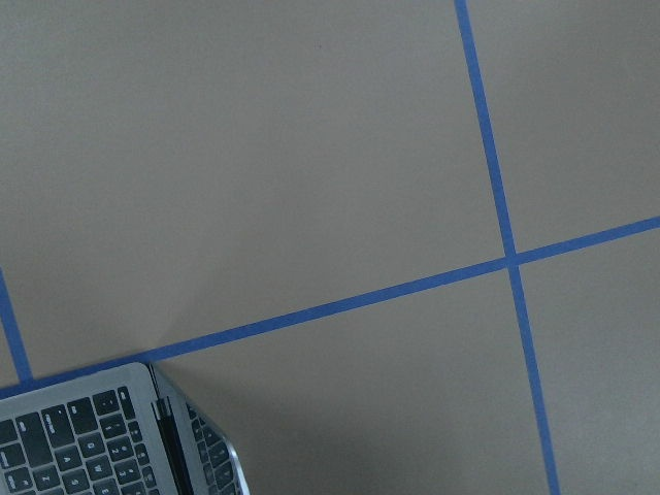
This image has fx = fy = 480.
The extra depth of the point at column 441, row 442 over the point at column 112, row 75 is 6 centimetres.
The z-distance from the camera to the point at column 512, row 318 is 42 centimetres.
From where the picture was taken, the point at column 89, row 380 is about 37 centimetres away.
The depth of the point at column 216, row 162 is 37 centimetres.
